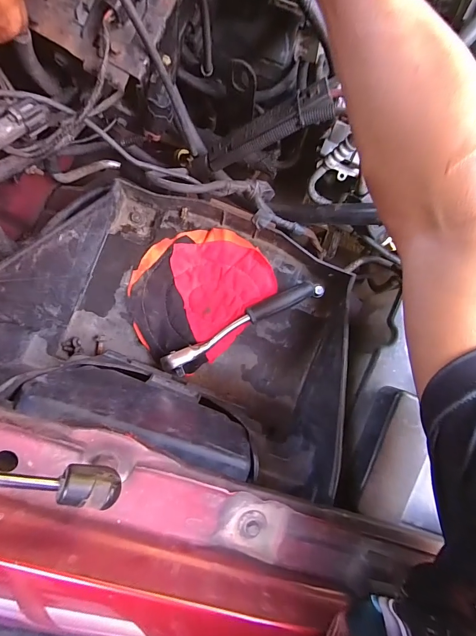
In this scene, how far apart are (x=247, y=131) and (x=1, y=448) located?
0.408 m

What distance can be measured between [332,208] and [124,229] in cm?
26.2

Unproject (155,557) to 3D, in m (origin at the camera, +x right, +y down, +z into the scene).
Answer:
(-0.046, 0.133, 0.179)

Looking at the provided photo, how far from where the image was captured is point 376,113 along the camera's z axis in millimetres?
224

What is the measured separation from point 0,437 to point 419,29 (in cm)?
34.7

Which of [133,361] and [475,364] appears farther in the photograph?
[133,361]

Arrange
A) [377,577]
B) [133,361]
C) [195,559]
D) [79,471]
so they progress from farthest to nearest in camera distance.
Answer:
[133,361], [377,577], [195,559], [79,471]

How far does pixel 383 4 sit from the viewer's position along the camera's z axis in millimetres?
212

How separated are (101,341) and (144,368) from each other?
0.067 meters

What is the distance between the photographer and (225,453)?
0.794 ft

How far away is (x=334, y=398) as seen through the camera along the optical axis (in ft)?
1.011

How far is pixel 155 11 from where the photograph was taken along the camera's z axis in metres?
0.286

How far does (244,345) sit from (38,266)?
23.6 cm

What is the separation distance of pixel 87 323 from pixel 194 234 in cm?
17.4

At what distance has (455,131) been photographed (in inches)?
7.72

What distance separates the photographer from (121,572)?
16.4cm

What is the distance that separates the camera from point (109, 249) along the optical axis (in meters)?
0.414

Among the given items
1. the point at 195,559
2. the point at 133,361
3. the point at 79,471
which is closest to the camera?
the point at 79,471

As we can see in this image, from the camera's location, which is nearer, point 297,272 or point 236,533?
point 236,533

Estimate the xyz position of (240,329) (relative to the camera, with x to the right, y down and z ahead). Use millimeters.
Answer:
(4, 14, 403)

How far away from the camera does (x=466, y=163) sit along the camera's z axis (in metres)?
0.196

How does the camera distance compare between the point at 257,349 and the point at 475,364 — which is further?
the point at 257,349

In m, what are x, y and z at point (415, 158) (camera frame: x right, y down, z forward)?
(0.113, -0.101, 0.210)
